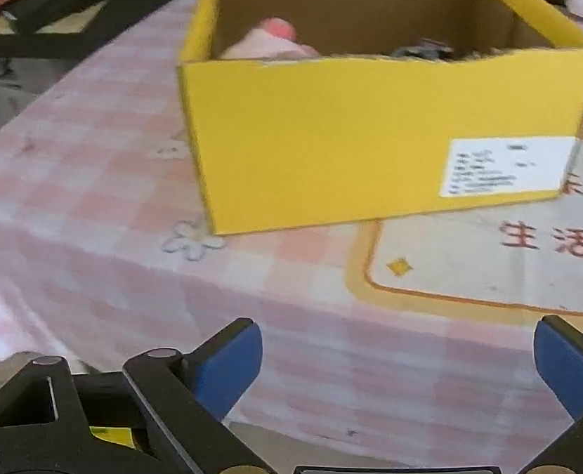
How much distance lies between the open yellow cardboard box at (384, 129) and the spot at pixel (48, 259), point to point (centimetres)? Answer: approximately 25.6 cm
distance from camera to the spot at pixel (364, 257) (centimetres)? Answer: approximately 30.7 cm
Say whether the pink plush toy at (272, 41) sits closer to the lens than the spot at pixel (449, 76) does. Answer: no
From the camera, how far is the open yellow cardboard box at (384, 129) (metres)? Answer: approximately 0.278 m
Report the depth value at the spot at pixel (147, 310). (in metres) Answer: approximately 0.344 m
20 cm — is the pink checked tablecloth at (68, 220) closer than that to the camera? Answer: no
